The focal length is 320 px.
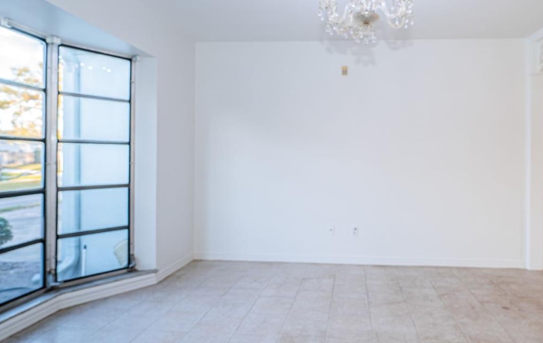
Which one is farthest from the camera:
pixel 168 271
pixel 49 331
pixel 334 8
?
pixel 168 271

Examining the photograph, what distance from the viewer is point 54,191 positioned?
10.6ft

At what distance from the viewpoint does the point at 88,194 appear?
348 cm

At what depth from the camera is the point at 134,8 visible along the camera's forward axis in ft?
10.9

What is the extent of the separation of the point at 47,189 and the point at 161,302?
1.42m

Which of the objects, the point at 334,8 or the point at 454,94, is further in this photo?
the point at 454,94

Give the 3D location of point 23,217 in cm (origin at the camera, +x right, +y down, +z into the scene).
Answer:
(-203, 39, 307)

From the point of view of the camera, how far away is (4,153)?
2.92 meters

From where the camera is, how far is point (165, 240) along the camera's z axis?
386 centimetres

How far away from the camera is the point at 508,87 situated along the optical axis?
142 inches

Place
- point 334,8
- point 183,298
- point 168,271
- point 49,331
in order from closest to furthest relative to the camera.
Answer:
1. point 334,8
2. point 49,331
3. point 183,298
4. point 168,271

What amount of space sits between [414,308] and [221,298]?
70.5 inches

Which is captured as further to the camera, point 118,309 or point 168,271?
point 168,271

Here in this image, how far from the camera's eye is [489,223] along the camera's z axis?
3.64m

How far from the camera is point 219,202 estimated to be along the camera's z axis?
14.5 ft

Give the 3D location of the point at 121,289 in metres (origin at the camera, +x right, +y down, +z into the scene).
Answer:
(-1.43, 1.17, 3.43)

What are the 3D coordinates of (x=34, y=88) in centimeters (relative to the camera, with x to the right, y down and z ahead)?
(-195, -70, 309)

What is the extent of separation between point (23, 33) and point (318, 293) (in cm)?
339

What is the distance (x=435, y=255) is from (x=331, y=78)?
2625mm

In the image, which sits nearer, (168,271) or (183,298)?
(183,298)

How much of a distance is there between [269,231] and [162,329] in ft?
6.20

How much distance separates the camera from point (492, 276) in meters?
3.32

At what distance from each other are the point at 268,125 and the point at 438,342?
10.0 feet
